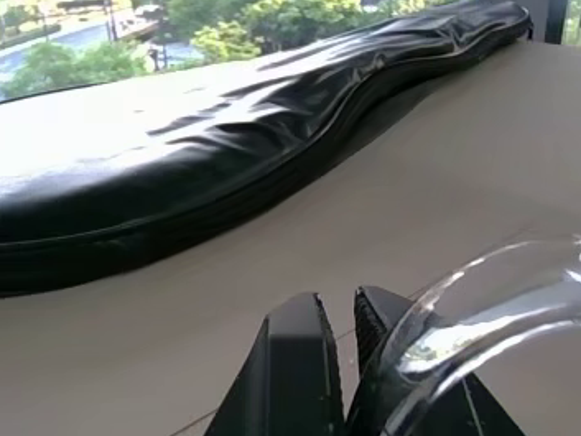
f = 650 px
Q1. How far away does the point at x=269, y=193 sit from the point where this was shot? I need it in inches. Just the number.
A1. 12.1

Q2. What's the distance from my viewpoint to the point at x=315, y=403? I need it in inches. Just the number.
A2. 2.6

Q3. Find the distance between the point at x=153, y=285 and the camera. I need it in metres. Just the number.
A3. 0.251

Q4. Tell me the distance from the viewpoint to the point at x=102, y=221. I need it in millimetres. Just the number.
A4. 259

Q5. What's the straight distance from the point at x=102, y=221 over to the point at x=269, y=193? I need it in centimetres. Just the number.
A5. 8.3

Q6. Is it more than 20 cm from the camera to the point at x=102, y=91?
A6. yes

